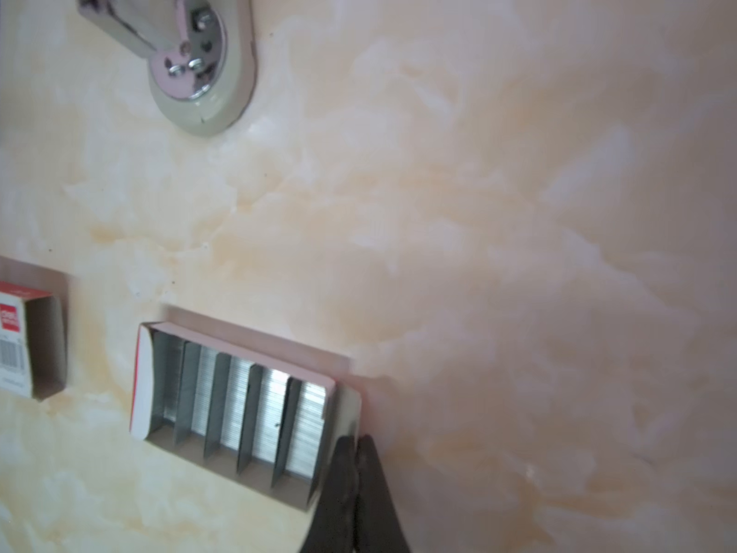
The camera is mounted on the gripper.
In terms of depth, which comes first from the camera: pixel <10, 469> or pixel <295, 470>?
The nearer one is pixel <295, 470>.
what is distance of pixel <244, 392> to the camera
The depth is 10.3cm.
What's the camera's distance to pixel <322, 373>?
Close to 10.1cm.
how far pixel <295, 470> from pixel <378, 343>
It comes to 4.9cm.
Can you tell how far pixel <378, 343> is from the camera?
9.6cm from the camera.
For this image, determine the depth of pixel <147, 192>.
I'd estimate 11.1cm.
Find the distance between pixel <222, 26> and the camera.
9.2cm, roughly.
